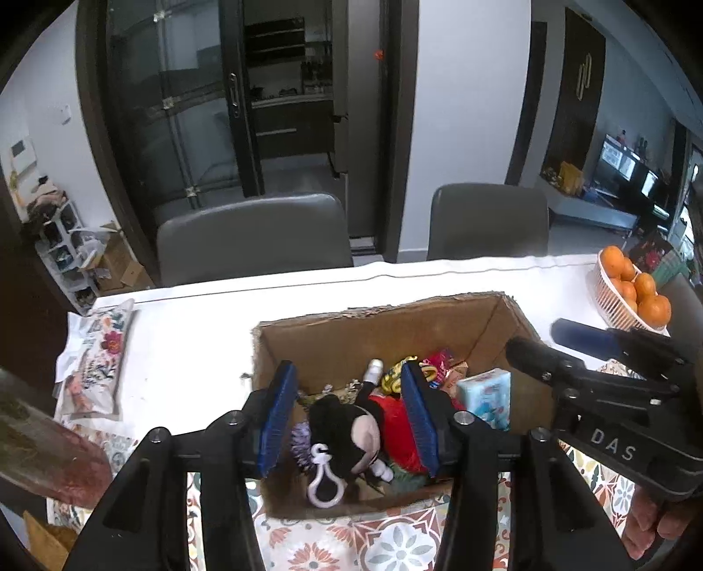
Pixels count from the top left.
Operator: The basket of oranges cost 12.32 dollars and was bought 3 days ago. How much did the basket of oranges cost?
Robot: The basket of oranges cost 12.32 dollars.
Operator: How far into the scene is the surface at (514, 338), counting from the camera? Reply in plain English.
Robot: Its depth is about 13.4 centimetres.
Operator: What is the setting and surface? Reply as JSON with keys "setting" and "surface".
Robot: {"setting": "home interior", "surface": "table with a white and patterned covering"}
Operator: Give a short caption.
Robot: Grippers over a box of odds and ends
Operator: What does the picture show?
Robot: Black grippers with blue pads are held over an open cardboard box of assorted small items on a table, with chairs and a doorway behind.
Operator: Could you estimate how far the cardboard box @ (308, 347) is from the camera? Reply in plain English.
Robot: It's roughly 22.9 centimetres from the lens.
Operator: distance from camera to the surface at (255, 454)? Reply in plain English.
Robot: The camera is 6.7 centimetres from the surface at (255, 454).
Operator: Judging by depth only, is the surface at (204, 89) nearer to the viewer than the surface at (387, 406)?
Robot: no
